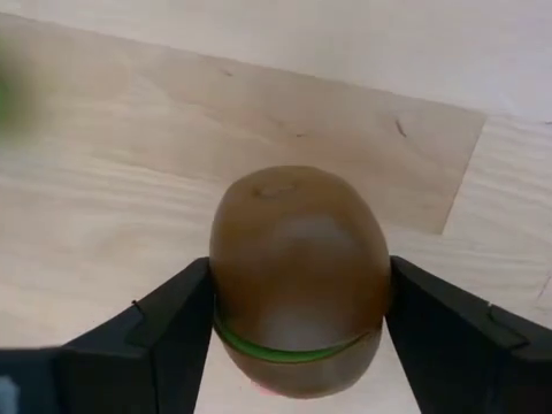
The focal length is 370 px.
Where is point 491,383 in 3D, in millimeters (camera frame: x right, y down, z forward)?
(35, 29, 61)

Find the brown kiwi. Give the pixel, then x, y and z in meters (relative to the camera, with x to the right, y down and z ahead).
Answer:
[297, 276], at (0.005, 0.015, 0.080)

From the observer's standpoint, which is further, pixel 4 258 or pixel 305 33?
pixel 4 258

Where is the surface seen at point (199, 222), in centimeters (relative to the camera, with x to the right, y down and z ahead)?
(-3.2, 0.7, 15.6)

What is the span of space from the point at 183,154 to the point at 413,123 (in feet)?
0.28

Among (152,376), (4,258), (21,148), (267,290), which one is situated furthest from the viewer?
(4,258)

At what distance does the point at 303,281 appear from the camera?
80mm

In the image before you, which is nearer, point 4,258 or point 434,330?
point 434,330

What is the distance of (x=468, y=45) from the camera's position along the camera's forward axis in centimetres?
12.5

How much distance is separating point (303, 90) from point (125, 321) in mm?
100

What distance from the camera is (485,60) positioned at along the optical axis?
0.13 meters

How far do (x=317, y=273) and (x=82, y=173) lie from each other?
12.0cm

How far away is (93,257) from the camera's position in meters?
0.17

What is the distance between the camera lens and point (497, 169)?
13.8 cm

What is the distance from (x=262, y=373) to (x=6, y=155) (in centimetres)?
14.3

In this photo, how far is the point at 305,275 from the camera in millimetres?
80

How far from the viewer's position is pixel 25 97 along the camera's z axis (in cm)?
14.4

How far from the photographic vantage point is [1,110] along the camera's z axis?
0.482 feet
